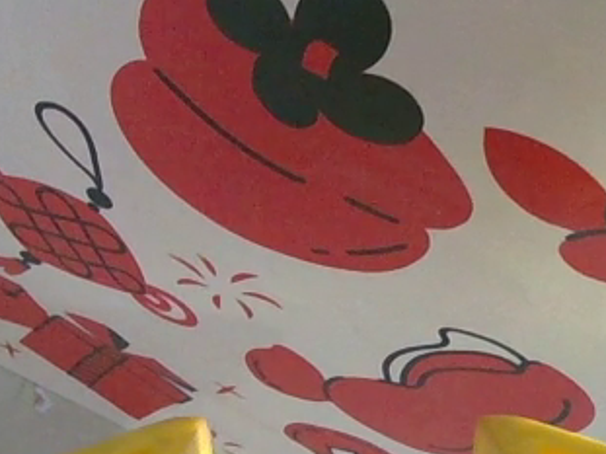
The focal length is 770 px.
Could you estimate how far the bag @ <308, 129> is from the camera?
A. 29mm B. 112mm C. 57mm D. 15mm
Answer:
B. 112mm
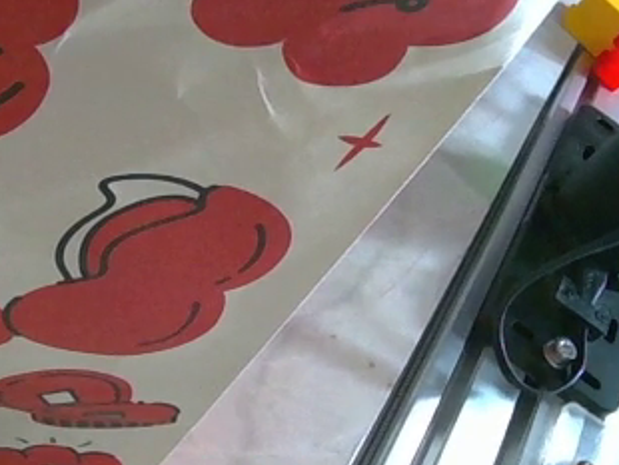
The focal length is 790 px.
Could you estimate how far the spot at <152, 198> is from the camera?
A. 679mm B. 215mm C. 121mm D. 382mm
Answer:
C. 121mm
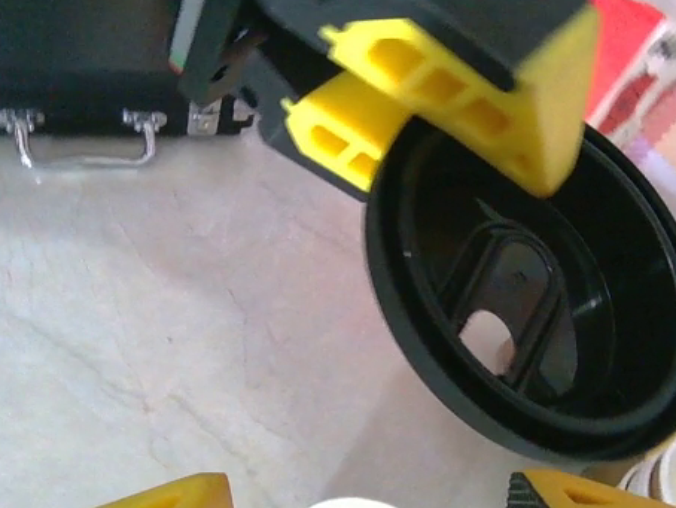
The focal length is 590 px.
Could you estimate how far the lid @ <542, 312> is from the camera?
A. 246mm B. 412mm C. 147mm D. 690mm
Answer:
C. 147mm
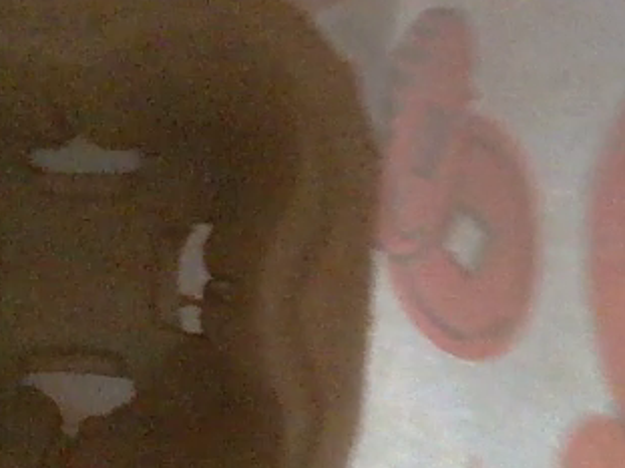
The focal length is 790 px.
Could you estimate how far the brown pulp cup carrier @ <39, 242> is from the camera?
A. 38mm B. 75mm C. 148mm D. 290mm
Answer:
C. 148mm
